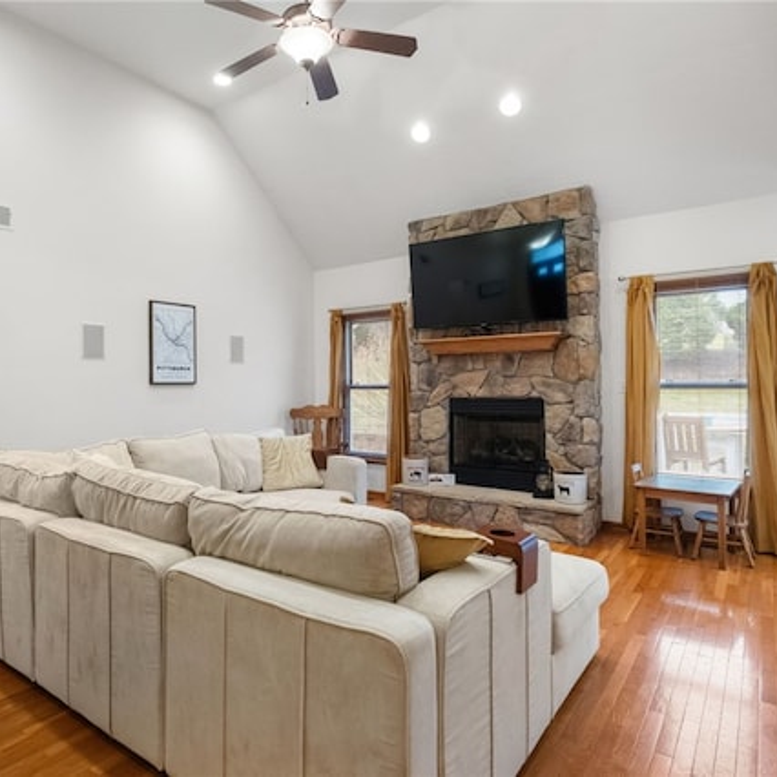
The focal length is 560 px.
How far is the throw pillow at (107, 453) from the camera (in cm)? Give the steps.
Opposite edges: (72, 450), (132, 461)
Physical span ≈ 38.6 cm
Apparent span = √((132 - 72)² + (461 - 450)²) = 61 px
Distance from the camera = focal length × physical span / apparent span = 560 × 38.6 / 61 = 354.4 cm
